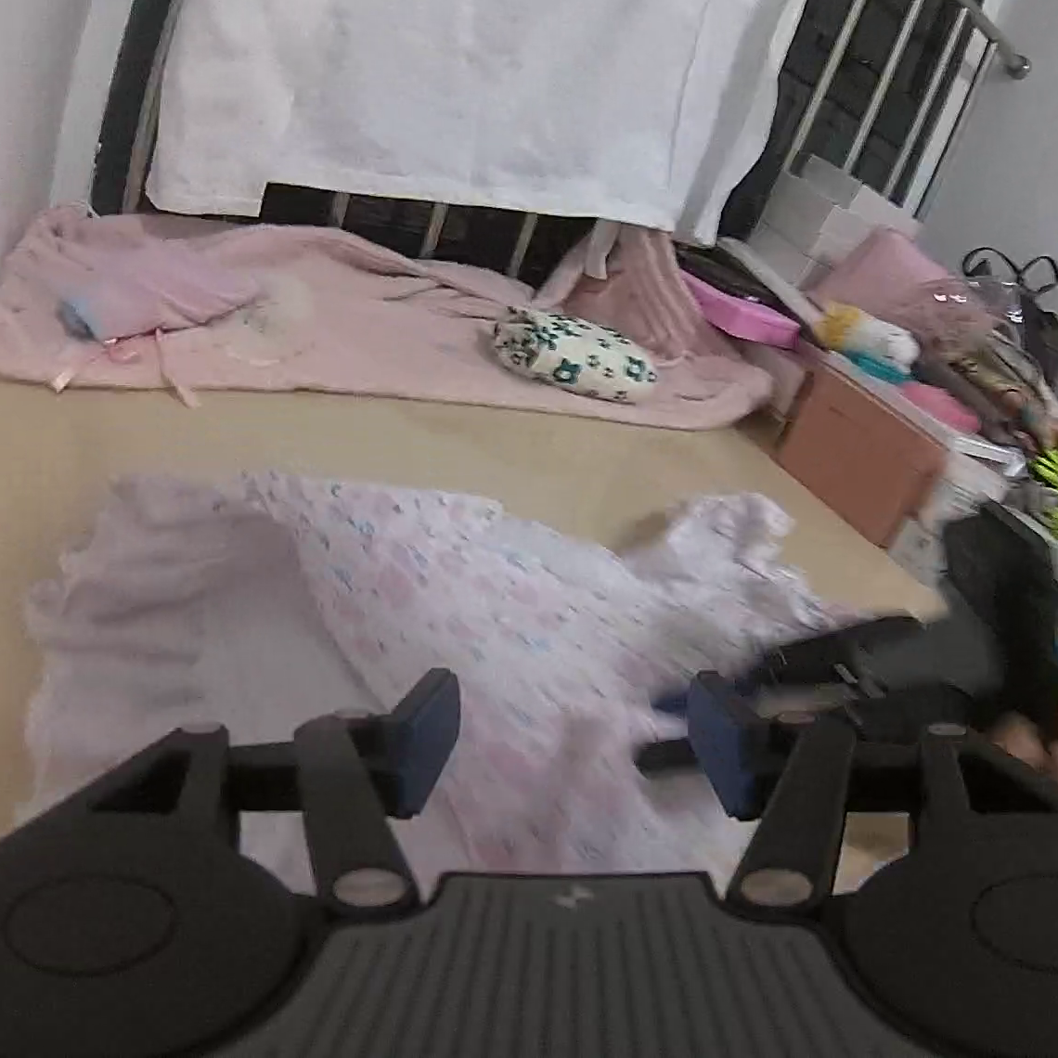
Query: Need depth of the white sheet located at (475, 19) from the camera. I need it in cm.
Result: Approximately 63.2 cm
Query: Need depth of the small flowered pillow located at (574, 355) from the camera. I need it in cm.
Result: Approximately 67.5 cm
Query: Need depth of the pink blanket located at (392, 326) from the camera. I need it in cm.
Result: Approximately 66.9 cm
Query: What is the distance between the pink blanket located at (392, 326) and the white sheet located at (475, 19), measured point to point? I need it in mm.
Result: Approximately 384 mm
